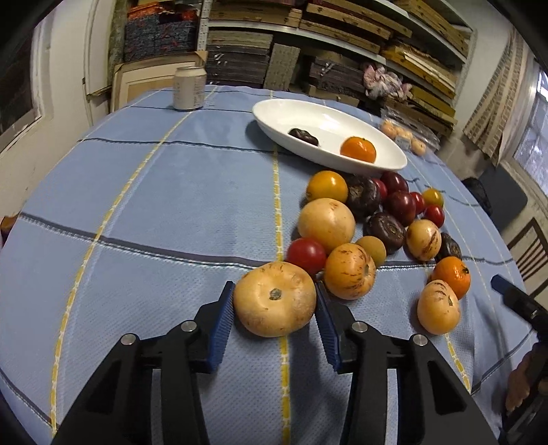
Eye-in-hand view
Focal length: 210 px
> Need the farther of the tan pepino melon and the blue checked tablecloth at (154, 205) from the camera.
the blue checked tablecloth
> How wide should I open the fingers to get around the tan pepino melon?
1.7 in
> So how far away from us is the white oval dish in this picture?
13.4 in
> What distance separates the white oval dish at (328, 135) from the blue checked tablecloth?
12.1 in
